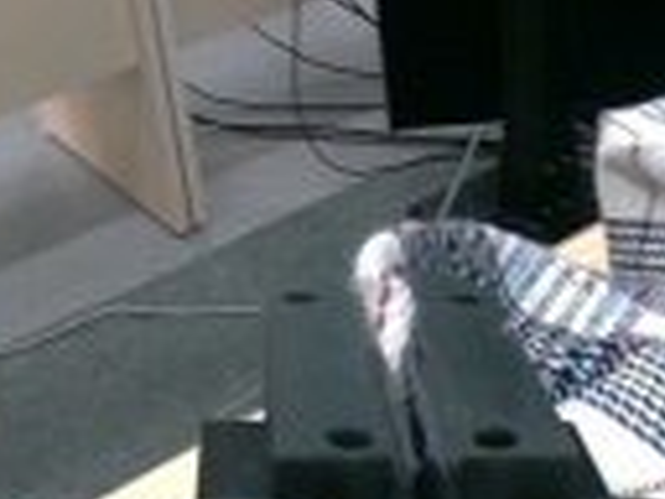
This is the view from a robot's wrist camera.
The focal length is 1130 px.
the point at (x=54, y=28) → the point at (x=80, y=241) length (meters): 0.46
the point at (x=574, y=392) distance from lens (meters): 0.15
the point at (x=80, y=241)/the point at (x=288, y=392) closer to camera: point at (x=288, y=392)
